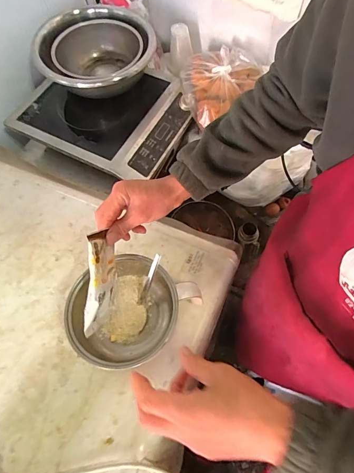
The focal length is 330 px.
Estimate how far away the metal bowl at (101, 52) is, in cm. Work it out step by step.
Edges: (31, 50), (156, 50)
True size ≈ 34.2 cm
Size in pixels = 156 - 31 = 125 px
Depth = focal length · true size / size in pixels = 330 · 34.2 / 125 = 90.3 cm
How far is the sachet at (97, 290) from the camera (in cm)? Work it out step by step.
Edges: (99, 230), (95, 331)
True size ≈ 14.4 cm
Size in pixels = √((99 - 95)² + (331 - 230)²) = 101 px
Depth = focal length · true size / size in pixels = 330 · 14.4 / 101 = 47.0 cm
